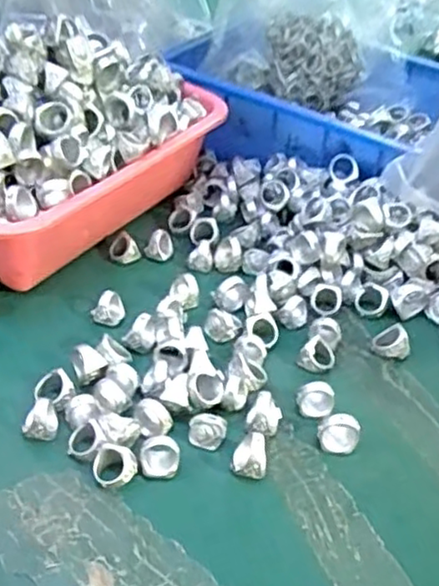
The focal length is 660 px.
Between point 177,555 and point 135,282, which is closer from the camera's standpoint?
point 177,555

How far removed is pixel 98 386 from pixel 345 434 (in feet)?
0.55

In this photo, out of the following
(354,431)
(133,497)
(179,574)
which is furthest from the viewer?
(354,431)

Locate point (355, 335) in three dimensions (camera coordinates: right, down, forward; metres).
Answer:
(0.107, 0.037, 0.540)

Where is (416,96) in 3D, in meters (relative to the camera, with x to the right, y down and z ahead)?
(0.209, -0.202, 0.787)

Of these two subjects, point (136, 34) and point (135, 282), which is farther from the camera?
point (136, 34)

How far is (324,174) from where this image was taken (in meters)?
0.64

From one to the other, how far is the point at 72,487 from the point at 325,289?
0.27 m

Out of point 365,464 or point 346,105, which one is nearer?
point 365,464

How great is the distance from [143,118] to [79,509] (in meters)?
0.33

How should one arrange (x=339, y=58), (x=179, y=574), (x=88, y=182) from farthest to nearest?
(x=339, y=58) → (x=88, y=182) → (x=179, y=574)

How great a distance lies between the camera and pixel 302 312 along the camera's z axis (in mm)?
539

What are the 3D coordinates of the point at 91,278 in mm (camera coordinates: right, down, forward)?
(-107, -10, 560)

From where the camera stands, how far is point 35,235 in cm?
47.7

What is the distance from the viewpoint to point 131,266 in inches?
22.76

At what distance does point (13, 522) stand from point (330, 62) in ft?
1.79

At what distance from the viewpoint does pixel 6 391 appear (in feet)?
1.45

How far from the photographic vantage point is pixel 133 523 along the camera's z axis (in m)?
0.38

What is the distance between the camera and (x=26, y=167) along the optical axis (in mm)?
506

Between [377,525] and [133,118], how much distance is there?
370 mm

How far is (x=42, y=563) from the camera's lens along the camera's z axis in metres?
0.35

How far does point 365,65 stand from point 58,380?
48.5cm

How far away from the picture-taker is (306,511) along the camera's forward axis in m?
0.40
